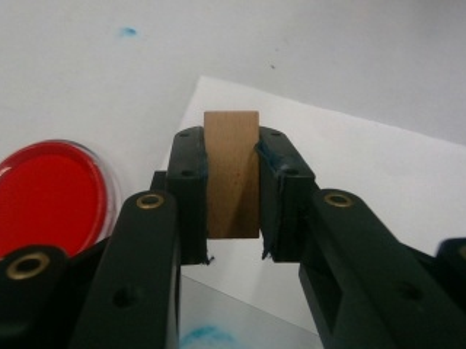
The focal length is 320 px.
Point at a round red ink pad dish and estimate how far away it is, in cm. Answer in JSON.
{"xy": [42, 205], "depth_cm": 16.5}
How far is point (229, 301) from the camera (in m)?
0.15
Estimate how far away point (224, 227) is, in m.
0.10
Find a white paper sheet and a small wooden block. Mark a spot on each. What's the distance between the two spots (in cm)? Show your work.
White paper sheet: at (411, 172), depth: about 15.3 cm
Small wooden block: at (230, 127), depth: about 9.3 cm
Difference across the image: about 9.3 cm
Depth difference = 15.3 - 9.3 = 6.0 cm
Total distance = sqrt(difference across the image^2 + depth difference^2) = sqrt(9.3^2 + 6.0^2) = 11.1 cm
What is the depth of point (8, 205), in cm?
16.8
